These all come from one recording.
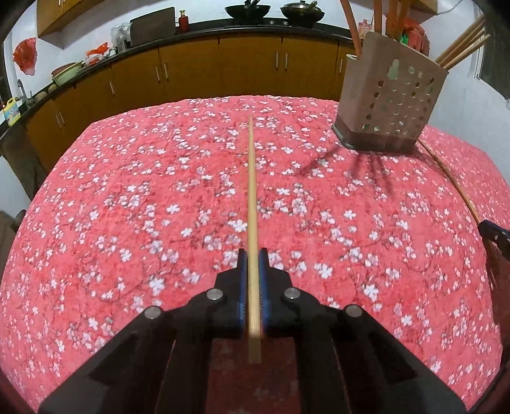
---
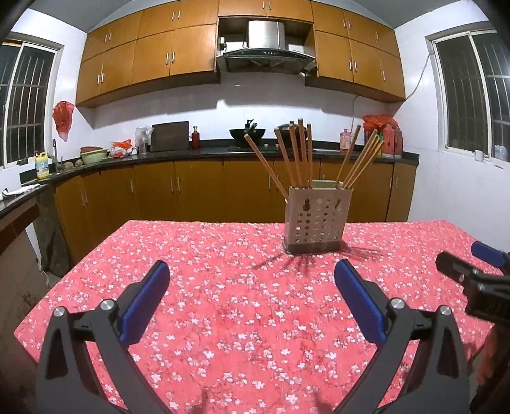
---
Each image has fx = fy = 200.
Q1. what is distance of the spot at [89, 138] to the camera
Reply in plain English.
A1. I'd say 169.9 centimeters.

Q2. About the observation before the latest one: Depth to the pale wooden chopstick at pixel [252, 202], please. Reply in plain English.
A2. Close to 13.8 centimeters.

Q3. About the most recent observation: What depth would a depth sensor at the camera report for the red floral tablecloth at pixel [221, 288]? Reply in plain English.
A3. It's about 30.7 centimeters away.

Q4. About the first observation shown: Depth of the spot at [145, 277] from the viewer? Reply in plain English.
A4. 11.8 centimeters.

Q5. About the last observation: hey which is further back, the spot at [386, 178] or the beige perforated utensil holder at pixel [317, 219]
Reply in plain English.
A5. the spot at [386, 178]

